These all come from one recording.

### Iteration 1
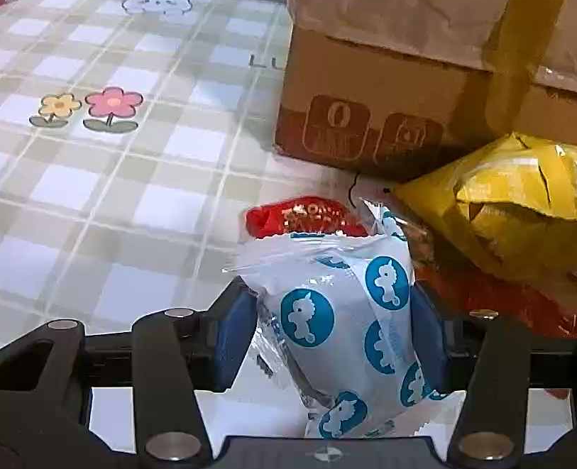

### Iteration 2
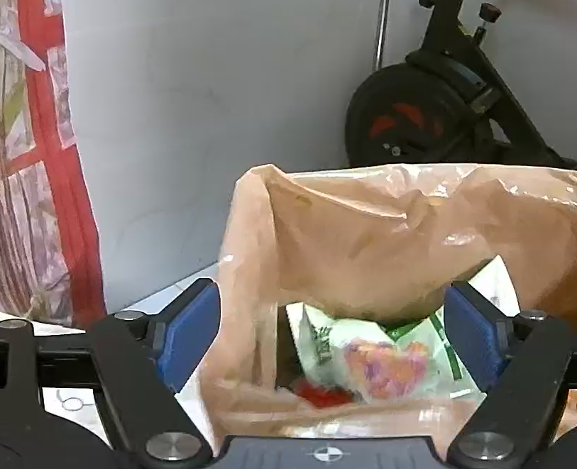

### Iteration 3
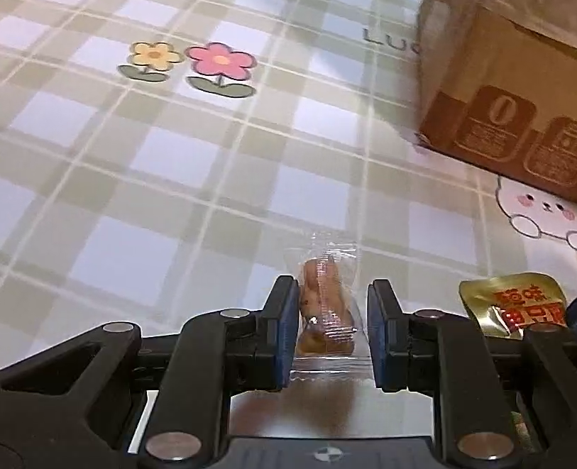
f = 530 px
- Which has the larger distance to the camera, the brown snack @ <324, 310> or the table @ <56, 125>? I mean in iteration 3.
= table
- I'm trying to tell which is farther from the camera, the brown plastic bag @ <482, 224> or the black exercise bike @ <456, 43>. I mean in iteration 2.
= black exercise bike
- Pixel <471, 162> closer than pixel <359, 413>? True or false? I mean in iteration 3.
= false
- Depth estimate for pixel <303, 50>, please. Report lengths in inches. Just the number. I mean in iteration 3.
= 12.9
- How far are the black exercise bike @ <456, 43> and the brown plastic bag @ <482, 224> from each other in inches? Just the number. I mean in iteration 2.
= 39.9
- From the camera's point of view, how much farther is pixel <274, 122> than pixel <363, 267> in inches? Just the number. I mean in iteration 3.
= 1.9
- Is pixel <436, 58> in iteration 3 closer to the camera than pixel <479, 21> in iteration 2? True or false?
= true
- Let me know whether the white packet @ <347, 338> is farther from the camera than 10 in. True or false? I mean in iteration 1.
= false
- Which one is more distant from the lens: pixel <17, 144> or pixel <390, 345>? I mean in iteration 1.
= pixel <17, 144>
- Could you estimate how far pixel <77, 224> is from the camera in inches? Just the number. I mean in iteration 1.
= 10.8
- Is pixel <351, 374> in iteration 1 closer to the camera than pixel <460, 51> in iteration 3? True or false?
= true
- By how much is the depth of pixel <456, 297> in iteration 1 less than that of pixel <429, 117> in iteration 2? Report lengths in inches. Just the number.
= 40.9
